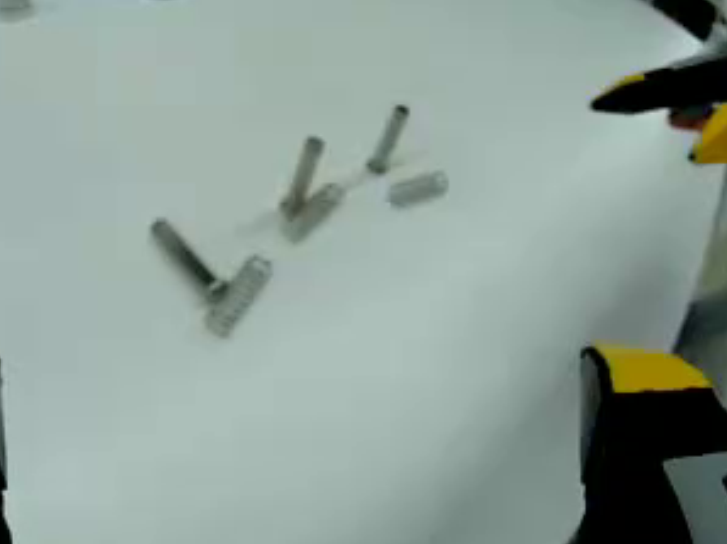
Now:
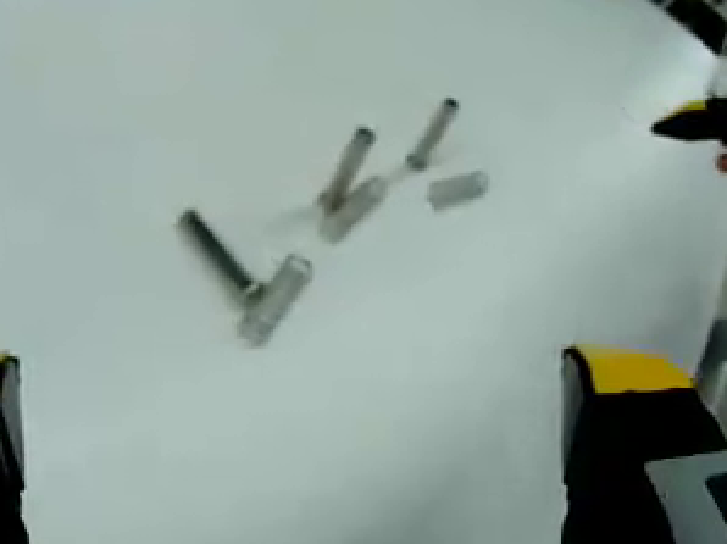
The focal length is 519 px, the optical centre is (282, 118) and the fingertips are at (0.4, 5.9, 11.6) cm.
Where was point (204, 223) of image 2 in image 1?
[172, 228]
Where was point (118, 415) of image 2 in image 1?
[95, 405]
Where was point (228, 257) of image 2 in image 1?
[192, 256]
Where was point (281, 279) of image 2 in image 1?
[243, 277]
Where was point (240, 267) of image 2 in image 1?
[204, 265]
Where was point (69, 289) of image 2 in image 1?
[51, 295]
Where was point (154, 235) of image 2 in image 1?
[128, 243]
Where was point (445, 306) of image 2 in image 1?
[403, 298]
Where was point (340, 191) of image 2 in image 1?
[299, 196]
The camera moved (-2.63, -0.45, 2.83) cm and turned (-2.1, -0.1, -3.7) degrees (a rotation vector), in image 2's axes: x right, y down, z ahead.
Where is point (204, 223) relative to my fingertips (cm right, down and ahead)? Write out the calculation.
In image 1: (172, 228)
Lens distortion: small
Without the rotation = (172, 228) rotated by (2.1, 0.1, 3.7) degrees = (167, 201)
Disparity in x = 167 - 204 = -37 px
Pixels from centre = 167 - 282 = -115 px
Depth = (focal length * move right - pixels from centre * move ahead) / disparity = (519 * (-2.63) - (-115) * 2.83) / (-37) = (-1364.97 - (-325.45)) / (-37) = -1039.52 / (-37) = 28.1 cm
Right of the camera = (x - centre x) * depth / focal length = (204 - 282) * 28.1 / 519 = -4.2 cm
Down from the camera = (y - centre y) * depth / focal length = (223 - 118) * 28.1 / 519 = 5.7 cm
From the fingertips = (right, down, depth) - fingertips = (-4.2, 5.7, 28.1) - (0.4, 5.9, 11.6) = (-4.6, -0.2, 16.5) cm
Between the fingers? no
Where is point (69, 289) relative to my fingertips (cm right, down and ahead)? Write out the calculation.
In image 1: (51, 295)
Lens distortion: too large to triangulate
Depth by eye ≈ 22.0 cm
Right of the camera ≈ -10.0 cm
Down from the camera ≈ 8.0 cm
From the fingertips = (right, down, depth) - fingertips = (-10.0, 8.0, 22.0) - (0.4, 5.9, 11.6) = (-10.4, 2.1, 10.4) cm
Between the fingers? no
